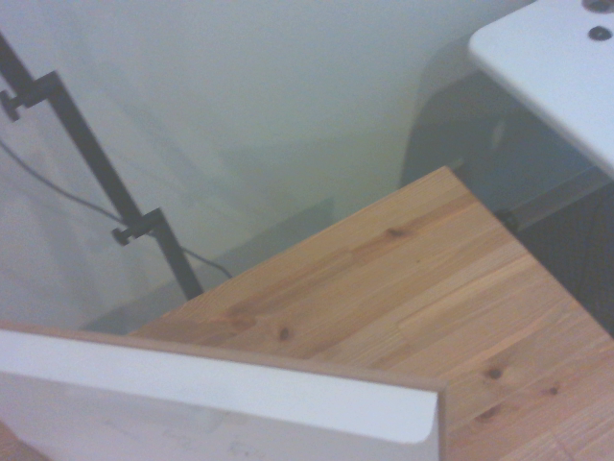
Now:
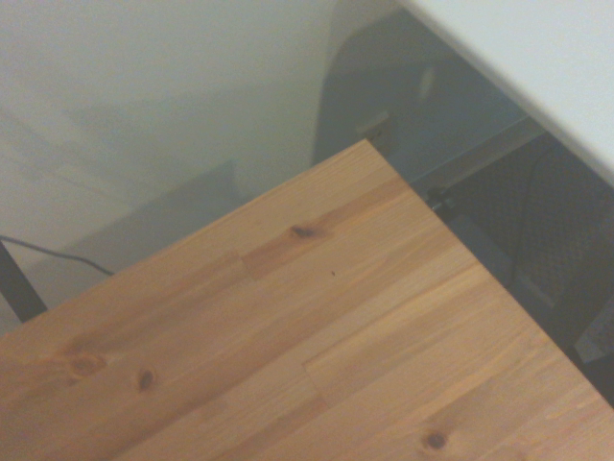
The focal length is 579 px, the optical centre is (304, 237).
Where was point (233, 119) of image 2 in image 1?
[334, 164]
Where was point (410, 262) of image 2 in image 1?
[475, 255]
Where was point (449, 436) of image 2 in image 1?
[504, 370]
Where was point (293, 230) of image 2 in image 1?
[388, 231]
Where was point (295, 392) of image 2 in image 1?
[390, 341]
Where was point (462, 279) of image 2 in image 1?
[516, 266]
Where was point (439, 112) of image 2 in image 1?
[510, 159]
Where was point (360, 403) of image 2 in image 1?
[438, 349]
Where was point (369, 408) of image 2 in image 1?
[445, 352]
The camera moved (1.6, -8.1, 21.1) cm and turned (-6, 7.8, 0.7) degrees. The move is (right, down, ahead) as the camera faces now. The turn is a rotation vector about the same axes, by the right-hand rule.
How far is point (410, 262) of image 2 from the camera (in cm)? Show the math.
Match in image 1: (475, 255)
Lens distortion: small
Corrected for the turn = (475, 255) rotated by (6, -7.8, -0.7) degrees = (392, 193)
Disparity in y = 193 − 262 = -69 px
Pixels from centre = 193 − 237 = -44 px
Depth = (focal length × move down − pixels from centre × move ahead) / disparity = (579 × (-8.1) − (-44) × 21.1) / (-69) = (-4689.9 − (-928.4)) / (-69) = -3761.5 / (-69) = 54.5 cm
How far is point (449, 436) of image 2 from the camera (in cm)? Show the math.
Match in image 1: (504, 370)
Lens distortion: small
Corrected for the turn = (504, 370) rotated by (6, -7.8, -0.7) degrees = (418, 302)
Disparity in y = 302 − 436 = -134 px
Pixels from centre = 302 − 237 = 65 px
Depth = (focal length × move down − pixels from centre × move ahead) / disparity = (579 × (-8.1) − 65 × 21.1) / (-134) = (-4689.9 − 1371.5) / (-134) = -6061.4 / (-134) = 45.2 cm
